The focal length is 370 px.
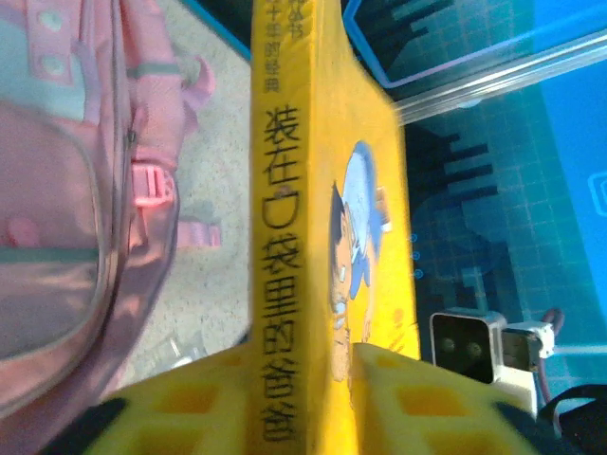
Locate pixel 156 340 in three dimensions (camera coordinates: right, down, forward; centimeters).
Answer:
(-13.2, 10.3, 33.1)

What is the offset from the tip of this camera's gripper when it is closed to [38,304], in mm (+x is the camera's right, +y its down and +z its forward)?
(-143, 7, 103)

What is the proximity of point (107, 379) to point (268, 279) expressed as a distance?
201mm

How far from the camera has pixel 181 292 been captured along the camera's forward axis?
36.7 cm

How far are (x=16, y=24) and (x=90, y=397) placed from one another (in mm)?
231

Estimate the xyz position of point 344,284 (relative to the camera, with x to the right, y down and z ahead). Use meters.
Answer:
(0.011, 0.016, 0.103)

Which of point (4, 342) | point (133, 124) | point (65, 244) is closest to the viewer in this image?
point (4, 342)

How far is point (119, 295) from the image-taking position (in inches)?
9.71

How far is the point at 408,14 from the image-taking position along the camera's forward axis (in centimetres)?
56.8

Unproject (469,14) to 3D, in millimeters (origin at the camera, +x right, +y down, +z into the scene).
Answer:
(260, -334, 574)

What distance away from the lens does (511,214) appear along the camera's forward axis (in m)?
0.671

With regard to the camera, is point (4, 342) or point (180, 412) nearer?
point (180, 412)

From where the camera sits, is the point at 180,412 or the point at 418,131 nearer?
the point at 180,412

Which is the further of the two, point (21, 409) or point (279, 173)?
point (21, 409)

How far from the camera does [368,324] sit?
0.135 metres

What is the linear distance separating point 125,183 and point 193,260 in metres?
0.135

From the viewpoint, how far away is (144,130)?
0.964 feet

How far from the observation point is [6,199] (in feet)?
0.657

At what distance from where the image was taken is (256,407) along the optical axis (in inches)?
2.49

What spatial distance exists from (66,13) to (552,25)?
701 mm

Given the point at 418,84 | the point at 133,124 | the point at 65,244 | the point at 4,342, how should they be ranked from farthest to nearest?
the point at 418,84 > the point at 133,124 > the point at 65,244 > the point at 4,342

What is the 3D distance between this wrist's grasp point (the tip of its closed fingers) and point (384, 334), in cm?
6.9

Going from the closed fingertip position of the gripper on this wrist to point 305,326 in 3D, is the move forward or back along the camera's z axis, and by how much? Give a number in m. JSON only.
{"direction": "back", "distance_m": 0.029}

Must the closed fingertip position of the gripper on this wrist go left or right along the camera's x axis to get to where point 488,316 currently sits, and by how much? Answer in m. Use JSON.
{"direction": "right", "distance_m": 0.116}

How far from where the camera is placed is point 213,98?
1.564ft

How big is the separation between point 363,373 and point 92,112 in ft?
0.866

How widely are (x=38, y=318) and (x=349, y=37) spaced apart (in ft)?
1.924
